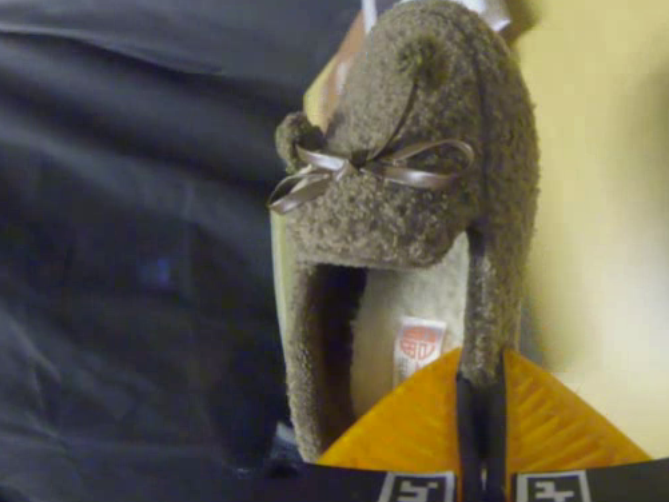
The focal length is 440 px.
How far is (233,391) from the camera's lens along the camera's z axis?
2.893 feet

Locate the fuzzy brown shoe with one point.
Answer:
[411,196]

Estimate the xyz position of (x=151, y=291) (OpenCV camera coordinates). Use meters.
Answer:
(-0.408, 0.112, 0.899)

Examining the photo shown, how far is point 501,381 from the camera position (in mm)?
116

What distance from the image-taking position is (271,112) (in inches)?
43.90

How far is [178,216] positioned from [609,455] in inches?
39.94

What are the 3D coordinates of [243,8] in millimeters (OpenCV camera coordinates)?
(-261, -606, 860)

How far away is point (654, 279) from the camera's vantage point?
0.251 metres

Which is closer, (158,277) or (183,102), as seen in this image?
(158,277)

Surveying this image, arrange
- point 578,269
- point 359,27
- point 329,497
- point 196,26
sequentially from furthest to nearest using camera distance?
point 196,26
point 359,27
point 578,269
point 329,497

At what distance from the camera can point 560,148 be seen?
336 millimetres

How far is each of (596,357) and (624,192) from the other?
15.5 centimetres

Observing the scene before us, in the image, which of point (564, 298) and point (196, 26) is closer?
point (564, 298)

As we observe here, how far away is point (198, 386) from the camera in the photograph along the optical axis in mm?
858

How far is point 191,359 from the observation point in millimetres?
874

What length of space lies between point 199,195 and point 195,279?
0.226 m

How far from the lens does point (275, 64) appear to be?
1.044 metres

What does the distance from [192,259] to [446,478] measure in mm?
958
